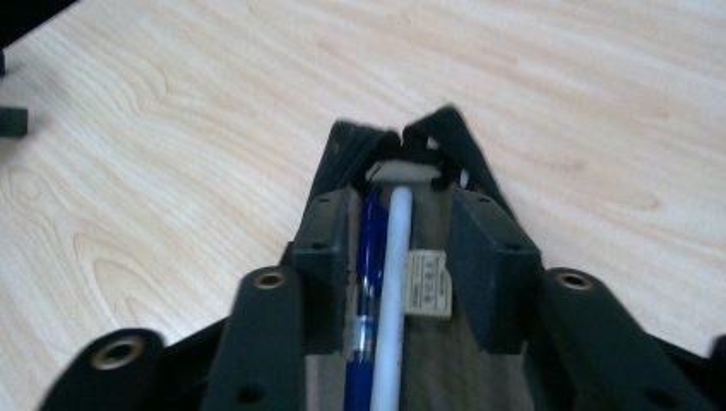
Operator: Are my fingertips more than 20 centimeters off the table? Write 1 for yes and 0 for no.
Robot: 0
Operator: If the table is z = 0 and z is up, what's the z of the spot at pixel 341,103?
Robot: Its height is 0.0 centimeters.
